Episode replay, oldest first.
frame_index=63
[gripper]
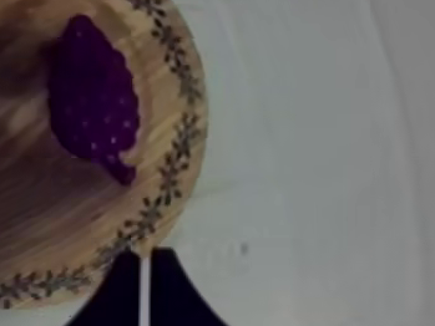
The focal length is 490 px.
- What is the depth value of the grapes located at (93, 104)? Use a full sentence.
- From where the picture was taken, the grapes located at (93, 104) are about 31.2 cm away.
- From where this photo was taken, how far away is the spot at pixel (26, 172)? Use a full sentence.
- The range from the camera to the spot at pixel (26, 172) is 33.2 cm.
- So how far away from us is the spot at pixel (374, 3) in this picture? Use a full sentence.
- The image puts the spot at pixel (374, 3) at a depth of 51.8 cm.
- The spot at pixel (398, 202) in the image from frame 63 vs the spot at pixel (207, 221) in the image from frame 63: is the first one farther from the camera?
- yes
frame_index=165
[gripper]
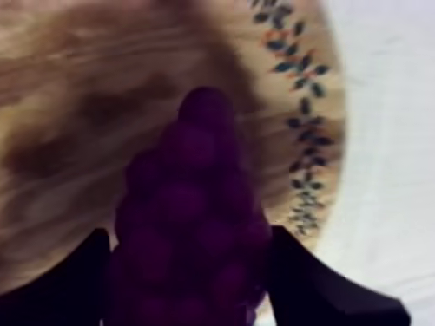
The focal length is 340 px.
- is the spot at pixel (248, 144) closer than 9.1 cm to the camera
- no
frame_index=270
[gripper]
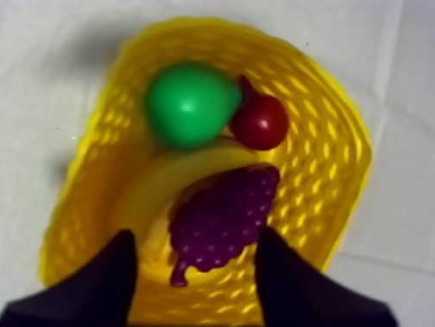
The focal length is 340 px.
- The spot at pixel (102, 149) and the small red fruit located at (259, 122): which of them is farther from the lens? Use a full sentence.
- Of the spot at pixel (102, 149) and the small red fruit located at (259, 122), the more remote from the camera is the small red fruit located at (259, 122).
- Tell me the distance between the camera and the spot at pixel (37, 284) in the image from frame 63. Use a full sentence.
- The spot at pixel (37, 284) in the image from frame 63 lies at roughly 32.4 cm from the camera.
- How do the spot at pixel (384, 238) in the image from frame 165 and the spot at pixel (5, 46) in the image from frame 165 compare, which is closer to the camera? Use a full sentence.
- Comparing the spot at pixel (384, 238) in the image from frame 165 with the spot at pixel (5, 46) in the image from frame 165, the nearer to the camera is the spot at pixel (5, 46) in the image from frame 165.
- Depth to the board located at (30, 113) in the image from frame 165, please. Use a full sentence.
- The camera is separated from the board located at (30, 113) in the image from frame 165 by 13.2 cm.
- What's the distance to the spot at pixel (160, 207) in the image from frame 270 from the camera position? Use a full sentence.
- The scene depth at the spot at pixel (160, 207) in the image from frame 270 is 25.6 cm.
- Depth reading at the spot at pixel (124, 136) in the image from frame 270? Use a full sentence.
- The spot at pixel (124, 136) in the image from frame 270 sits 24.4 cm from the camera.
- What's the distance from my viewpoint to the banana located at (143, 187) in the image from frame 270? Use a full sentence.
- The range from the camera to the banana located at (143, 187) in the image from frame 270 is 25.4 cm.
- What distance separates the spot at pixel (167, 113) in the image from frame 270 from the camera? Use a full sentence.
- The spot at pixel (167, 113) in the image from frame 270 appears at a camera distance of 22.6 cm.
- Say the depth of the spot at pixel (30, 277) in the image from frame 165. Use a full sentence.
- In camera coordinates, the spot at pixel (30, 277) in the image from frame 165 has a depth of 16.3 cm.
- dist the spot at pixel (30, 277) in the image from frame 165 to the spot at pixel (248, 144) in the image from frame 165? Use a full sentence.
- The straight-line distance between the spot at pixel (30, 277) in the image from frame 165 and the spot at pixel (248, 144) in the image from frame 165 is 14.1 cm.
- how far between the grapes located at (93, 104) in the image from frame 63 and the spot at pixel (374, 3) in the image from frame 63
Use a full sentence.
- As the crow flies, the grapes located at (93, 104) in the image from frame 63 to the spot at pixel (374, 3) in the image from frame 63 is 36.6 cm.
